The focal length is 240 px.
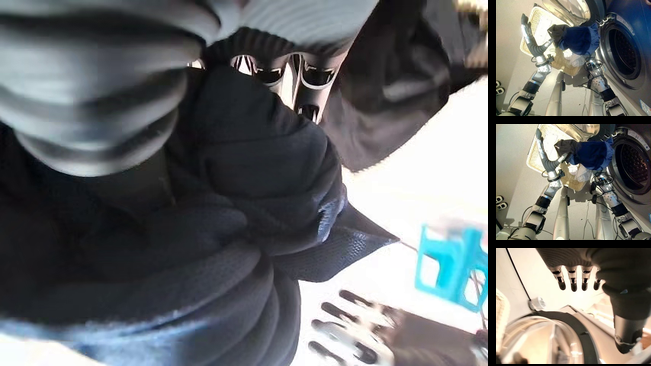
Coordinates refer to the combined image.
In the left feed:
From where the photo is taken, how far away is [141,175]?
66 millimetres

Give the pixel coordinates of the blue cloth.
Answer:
(228, 227)

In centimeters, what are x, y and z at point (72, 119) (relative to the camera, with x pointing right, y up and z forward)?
(-3.2, 1.5, 4.8)

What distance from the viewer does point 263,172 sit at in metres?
0.08

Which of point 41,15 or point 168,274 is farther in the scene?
point 168,274

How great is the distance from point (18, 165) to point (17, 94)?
0.03 metres

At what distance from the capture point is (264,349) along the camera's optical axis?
0.07 m

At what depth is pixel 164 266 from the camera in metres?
0.06

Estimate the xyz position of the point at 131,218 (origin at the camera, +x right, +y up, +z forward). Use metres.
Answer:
(-0.029, -0.007, 0.070)

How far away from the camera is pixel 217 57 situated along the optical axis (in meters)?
0.08

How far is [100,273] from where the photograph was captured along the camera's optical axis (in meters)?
0.06

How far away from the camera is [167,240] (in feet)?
0.21

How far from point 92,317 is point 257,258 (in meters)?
0.04

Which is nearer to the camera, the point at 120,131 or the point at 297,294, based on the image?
the point at 120,131

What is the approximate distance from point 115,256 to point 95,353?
0.02 metres

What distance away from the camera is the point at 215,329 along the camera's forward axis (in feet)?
0.20

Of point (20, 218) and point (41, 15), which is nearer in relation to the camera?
point (41, 15)

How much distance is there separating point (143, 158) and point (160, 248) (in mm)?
24
